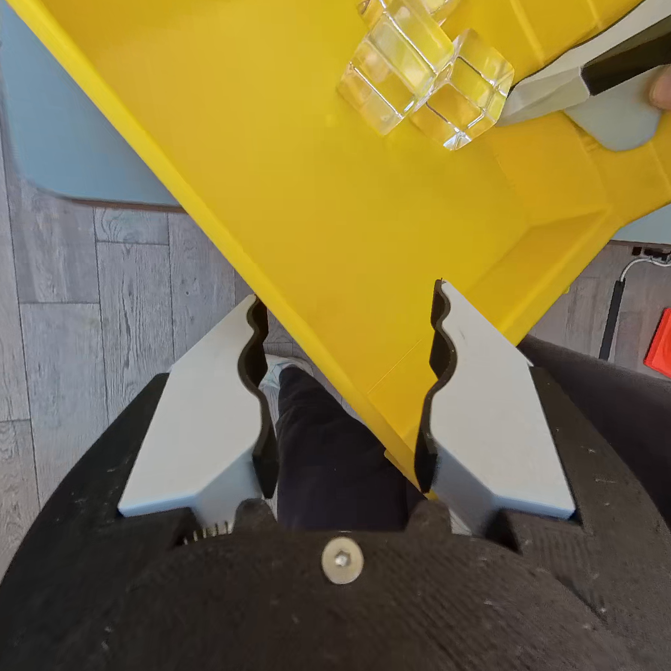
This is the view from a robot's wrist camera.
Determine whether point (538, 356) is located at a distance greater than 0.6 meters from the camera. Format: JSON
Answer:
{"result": false}
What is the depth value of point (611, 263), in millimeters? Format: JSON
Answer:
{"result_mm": 1468}
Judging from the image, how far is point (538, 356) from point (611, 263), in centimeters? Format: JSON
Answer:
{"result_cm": 156}
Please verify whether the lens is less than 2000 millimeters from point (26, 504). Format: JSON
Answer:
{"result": true}
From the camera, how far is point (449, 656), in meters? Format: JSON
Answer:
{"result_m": 0.04}
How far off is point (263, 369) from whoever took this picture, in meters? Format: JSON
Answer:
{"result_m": 0.11}
